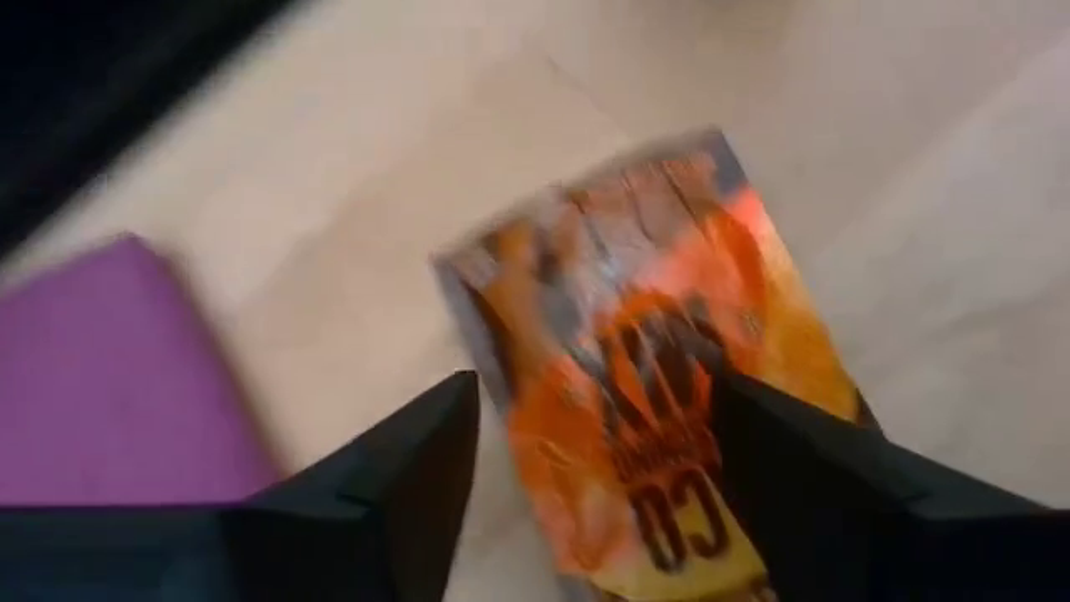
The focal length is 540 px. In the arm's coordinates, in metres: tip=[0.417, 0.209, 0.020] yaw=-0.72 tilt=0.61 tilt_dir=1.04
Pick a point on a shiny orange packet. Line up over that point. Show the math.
Shiny orange packet: at (652, 285)
Going straight down, the gripper lands at: (589, 400)
Offset right in the image ≈ 0.013 m
Offset up in the image ≈ 0.021 m
Image right, in the arm's axes = (cos(yaw), sin(yaw)) = (cos(-0.72), sin(-0.72)) = (0.752, -0.659)
Image up, in the arm's axes = (-sin(yaw), cos(yaw)) = (0.659, 0.752)
Move = offset right × image right + offset up × image up = 0.013 × (0.752, -0.659) + 0.021 × (0.659, 0.752) = (0.024, 0.007) m
Goal = tip + move = (0.417, 0.209) + (0.024, 0.007) = (0.441, 0.216) m
Length of the move = √(0.024² + 0.007²) = 0.025 m
Lined up before the move (within 0.02 m)? 0.025 ≥ 0.02, so no
